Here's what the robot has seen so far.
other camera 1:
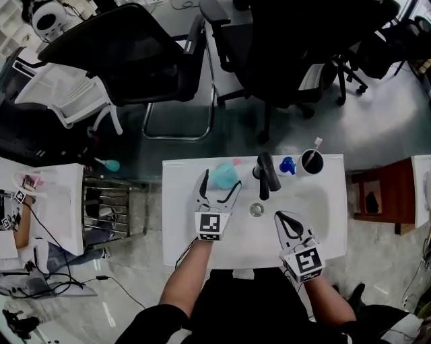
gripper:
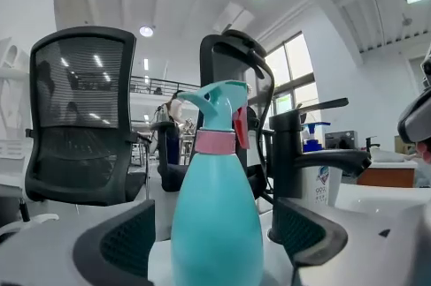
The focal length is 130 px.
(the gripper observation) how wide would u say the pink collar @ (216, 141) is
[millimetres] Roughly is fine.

14 millimeters.

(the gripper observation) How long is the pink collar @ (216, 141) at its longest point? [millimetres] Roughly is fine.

25 millimeters.

